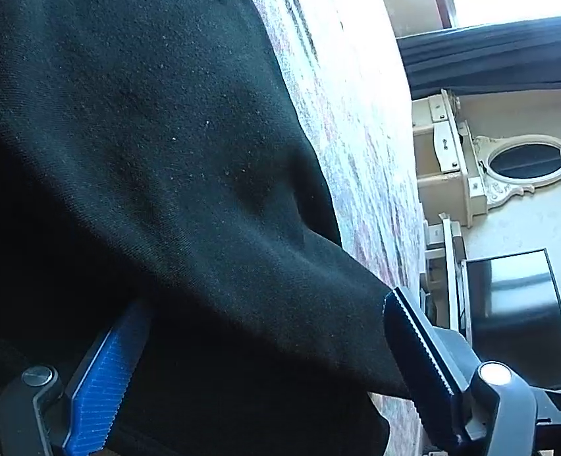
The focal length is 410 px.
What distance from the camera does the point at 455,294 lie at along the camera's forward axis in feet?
5.725

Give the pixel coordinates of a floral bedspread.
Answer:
[318, 26]

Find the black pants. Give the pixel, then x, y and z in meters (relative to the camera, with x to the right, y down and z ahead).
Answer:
(14, 45), at (-0.059, -0.040, 0.069)

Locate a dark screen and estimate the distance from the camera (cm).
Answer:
[514,308], 168.4 cm

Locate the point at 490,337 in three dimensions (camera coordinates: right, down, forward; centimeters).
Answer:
(96.2, 51.9, 162.5)

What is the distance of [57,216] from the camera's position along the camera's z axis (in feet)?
0.264

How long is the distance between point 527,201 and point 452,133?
2.291 feet

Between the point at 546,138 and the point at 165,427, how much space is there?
131.26 inches

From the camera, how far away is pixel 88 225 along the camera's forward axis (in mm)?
85

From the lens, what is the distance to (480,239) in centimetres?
231.7

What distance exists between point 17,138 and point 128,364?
0.203ft

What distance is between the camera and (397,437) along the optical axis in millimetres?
465

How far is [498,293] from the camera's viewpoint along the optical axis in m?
1.792

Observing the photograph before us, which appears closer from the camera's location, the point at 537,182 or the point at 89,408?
the point at 89,408

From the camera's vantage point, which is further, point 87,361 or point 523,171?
point 523,171

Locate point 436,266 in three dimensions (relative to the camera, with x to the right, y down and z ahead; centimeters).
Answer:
(81.2, 21.0, 198.4)

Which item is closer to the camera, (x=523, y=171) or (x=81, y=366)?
(x=81, y=366)

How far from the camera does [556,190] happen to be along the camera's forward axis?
227.1 centimetres

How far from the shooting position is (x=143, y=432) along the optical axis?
0.360 feet

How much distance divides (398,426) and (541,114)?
3.299m
